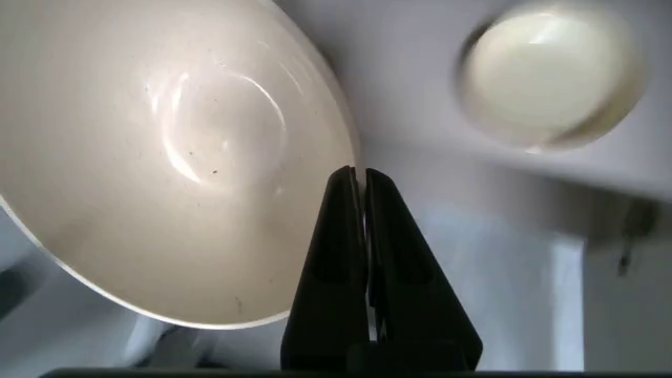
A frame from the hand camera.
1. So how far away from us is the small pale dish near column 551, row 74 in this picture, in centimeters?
approx. 27.7 centimeters
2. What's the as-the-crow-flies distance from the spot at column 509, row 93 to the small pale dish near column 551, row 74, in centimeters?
approx. 3.6 centimeters
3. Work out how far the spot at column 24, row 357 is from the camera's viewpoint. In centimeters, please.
approx. 59.4 centimeters
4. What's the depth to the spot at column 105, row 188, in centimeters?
approx. 17.3 centimeters
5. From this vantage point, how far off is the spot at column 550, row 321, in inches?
approx. 24.7 inches
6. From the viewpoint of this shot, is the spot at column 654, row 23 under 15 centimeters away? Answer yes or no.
no
